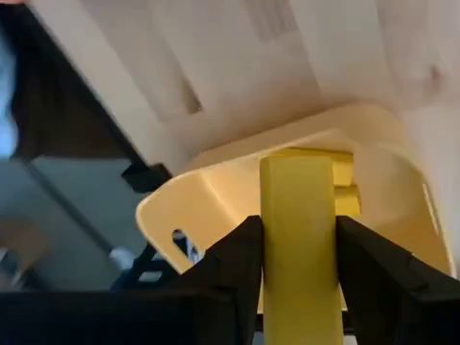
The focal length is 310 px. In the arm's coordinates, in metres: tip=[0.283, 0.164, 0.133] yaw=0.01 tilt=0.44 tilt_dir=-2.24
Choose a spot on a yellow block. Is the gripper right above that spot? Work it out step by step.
Yellow block: pixel (296, 207)
Going straight down, the gripper lands at: (301, 226)
Gap right in the image ≈ -0.002 m
Gap up in the image ≈ 0.013 m
Image right, in the arm's axes = (cos(yaw), sin(yaw)) = (cos(0.01), sin(0.01)) = (1.000, 0.010)
Image up, in the arm's axes = (-sin(yaw), cos(yaw)) = (-0.010, 1.000)
Move = gap right × image right + gap up × image up = -0.002 × (1.000, 0.010) + 0.013 × (-0.010, 1.000) = (-0.002, 0.013) m
Target = tip + move = (0.283, 0.164) + (-0.002, 0.013) = (0.281, 0.177) m
Distance to move = √((-0.002)² + 0.013²) = 0.013 m
Lined up (within 0.02 m)? 0.013 < 0.02, so yes
